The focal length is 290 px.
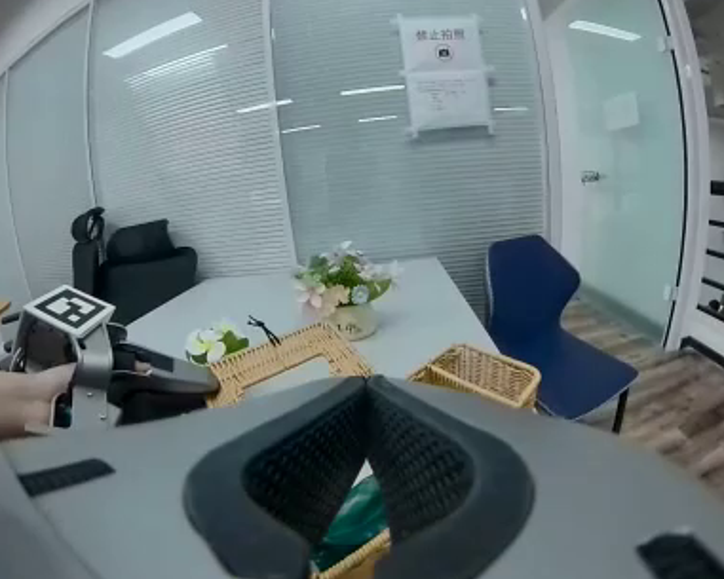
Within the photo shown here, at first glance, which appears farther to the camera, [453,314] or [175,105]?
[175,105]

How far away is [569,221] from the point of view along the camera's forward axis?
191.4 cm

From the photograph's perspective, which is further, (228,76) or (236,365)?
(228,76)

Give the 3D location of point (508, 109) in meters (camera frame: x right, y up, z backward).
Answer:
(0.574, 0.678, -0.896)

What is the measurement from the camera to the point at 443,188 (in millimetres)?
1022

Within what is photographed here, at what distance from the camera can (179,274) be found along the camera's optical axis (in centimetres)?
107.2

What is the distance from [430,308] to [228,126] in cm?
102.6

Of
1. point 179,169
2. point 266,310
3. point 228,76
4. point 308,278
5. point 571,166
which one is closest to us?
point 308,278

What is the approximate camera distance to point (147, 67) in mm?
888

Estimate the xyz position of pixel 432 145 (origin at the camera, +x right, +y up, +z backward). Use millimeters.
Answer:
(267, 535, -967)

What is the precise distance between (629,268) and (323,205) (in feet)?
6.340

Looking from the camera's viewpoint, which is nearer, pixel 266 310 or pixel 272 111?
pixel 266 310

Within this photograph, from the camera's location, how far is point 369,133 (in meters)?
0.967

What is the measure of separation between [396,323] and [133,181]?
1.342 metres

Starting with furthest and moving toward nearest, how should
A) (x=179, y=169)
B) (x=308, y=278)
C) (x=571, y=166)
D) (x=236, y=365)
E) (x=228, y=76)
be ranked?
(x=571, y=166) → (x=179, y=169) → (x=228, y=76) → (x=308, y=278) → (x=236, y=365)

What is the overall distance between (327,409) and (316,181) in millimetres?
1064

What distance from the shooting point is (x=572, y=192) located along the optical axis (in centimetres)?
181.9

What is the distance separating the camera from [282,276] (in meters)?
1.094

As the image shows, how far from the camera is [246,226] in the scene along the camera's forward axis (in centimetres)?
110.7

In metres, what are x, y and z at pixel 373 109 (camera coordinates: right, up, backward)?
(0.043, 0.668, -0.933)

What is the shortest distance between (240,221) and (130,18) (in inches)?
49.74

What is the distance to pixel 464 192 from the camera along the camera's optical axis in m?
1.022

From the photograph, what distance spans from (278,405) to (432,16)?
1.313m
